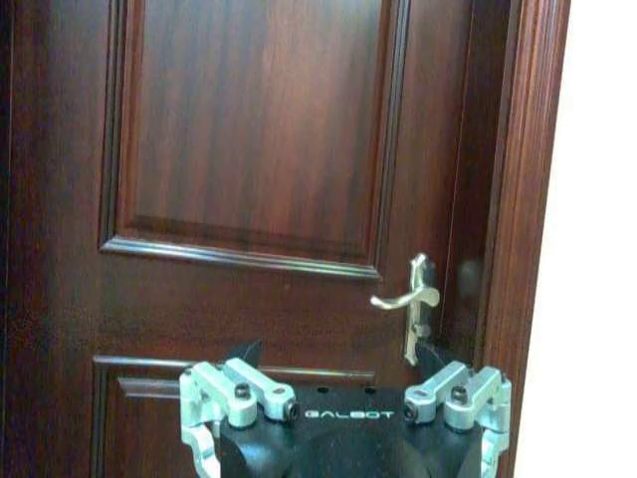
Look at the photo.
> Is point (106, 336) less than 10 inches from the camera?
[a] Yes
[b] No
b
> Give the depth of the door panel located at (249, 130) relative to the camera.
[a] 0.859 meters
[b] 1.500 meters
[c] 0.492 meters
c
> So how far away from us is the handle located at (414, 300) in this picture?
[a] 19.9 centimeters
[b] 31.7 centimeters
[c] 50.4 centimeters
c
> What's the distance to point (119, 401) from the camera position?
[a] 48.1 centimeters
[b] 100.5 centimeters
a
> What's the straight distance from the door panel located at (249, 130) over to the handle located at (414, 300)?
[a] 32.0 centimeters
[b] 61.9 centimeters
a
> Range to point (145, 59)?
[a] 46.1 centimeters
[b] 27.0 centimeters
a
